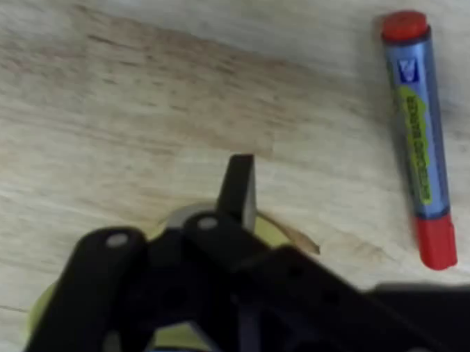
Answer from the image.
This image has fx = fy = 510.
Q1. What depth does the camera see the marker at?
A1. Around 19.9 cm.

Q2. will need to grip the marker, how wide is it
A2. Around 1.7 cm.

